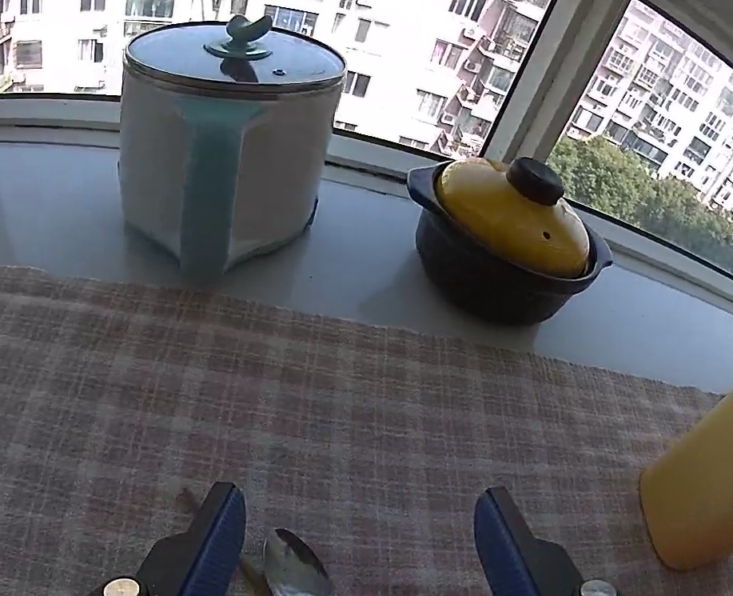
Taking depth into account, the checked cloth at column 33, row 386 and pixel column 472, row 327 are 33.5 centimeters apart.
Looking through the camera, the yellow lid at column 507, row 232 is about 36.3 centimeters away.
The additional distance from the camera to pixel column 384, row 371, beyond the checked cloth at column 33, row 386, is 8.9 centimeters.
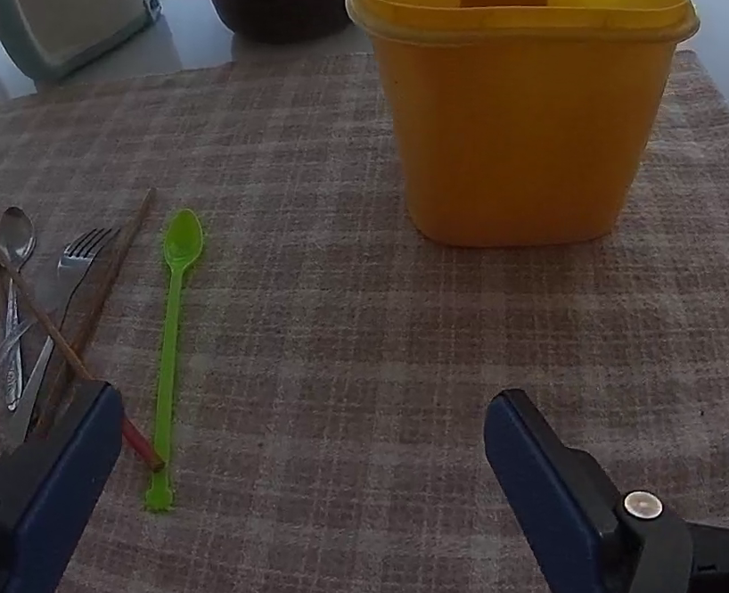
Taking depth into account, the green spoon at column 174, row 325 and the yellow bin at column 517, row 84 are 20.3 centimeters apart.
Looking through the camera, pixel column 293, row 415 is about 24.7 centimeters away.
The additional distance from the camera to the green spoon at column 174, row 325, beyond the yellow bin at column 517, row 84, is 8.8 centimeters.
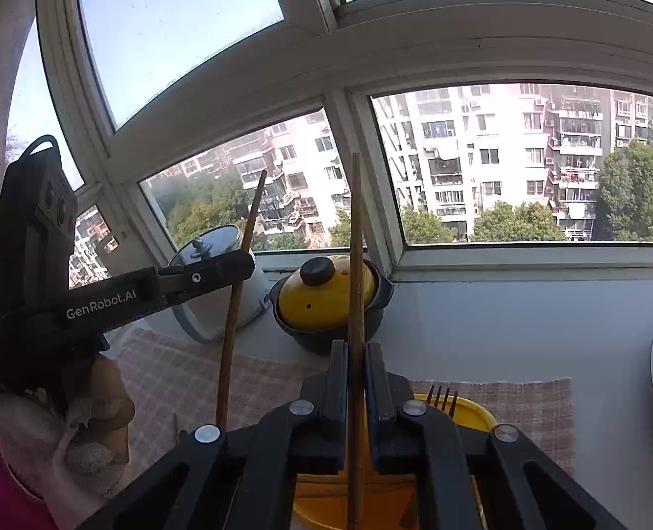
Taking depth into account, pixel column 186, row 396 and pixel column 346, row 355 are 47.1 centimeters apart.
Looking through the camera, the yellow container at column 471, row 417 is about 18.0 centimeters away.
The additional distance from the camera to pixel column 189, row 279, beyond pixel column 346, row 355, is 3.4 centimeters.
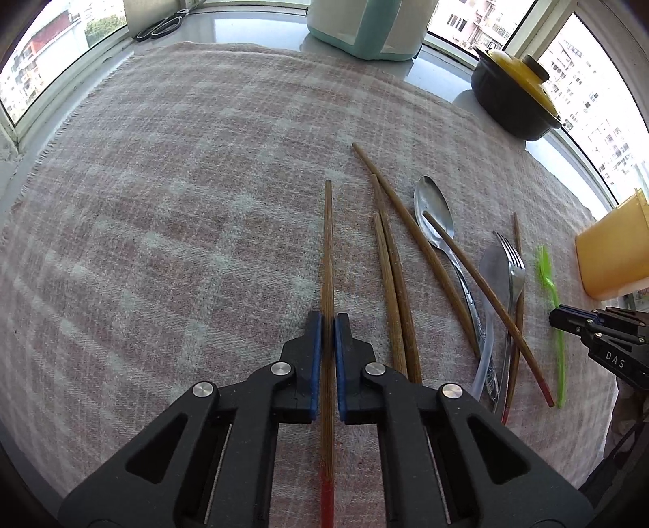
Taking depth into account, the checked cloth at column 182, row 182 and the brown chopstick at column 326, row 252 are 10.5 centimeters apart.
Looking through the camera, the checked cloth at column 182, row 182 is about 14.0 centimeters away.
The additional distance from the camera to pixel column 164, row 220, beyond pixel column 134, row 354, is 2.9 centimeters.
